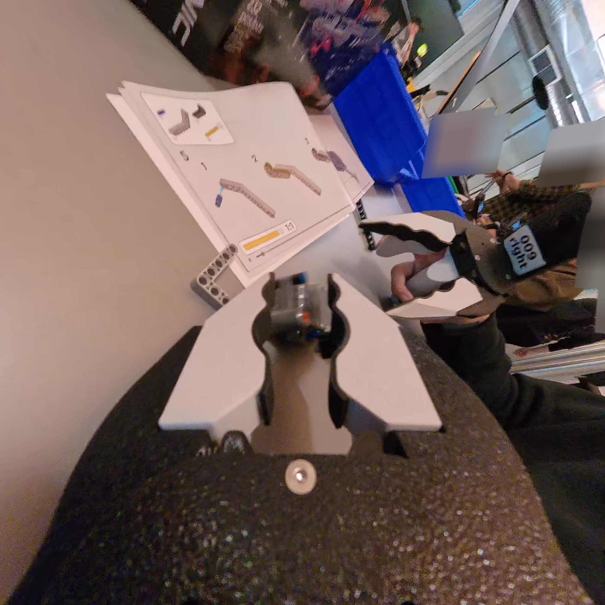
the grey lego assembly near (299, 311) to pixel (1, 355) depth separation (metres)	0.07
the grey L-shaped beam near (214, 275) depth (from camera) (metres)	0.14
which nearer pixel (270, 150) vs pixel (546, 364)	pixel (270, 150)
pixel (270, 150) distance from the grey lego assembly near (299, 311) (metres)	0.15
